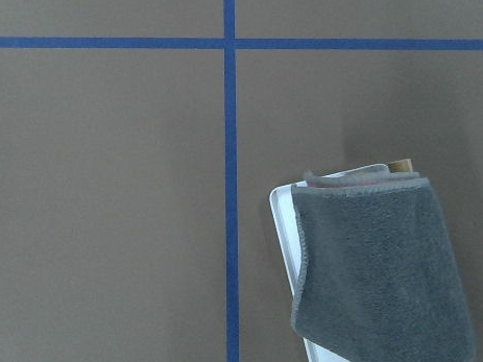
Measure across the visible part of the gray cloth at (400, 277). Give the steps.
Real size ≈ 12.0 cm
Opposite edges: (298, 277), (458, 277)
Apparent size = 458 - 298 = 160 px
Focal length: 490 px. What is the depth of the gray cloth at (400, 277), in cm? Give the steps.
Depth = focal length × real size / apparent size = 490 × 12.0 / 160 = 36.8 cm
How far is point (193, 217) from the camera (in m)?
0.400
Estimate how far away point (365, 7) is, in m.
0.422
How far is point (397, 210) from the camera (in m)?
0.348
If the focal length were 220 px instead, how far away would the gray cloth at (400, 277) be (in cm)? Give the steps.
Depth = focal length × real size / apparent size = 220 × 12.0 / 160 = 16.5 cm
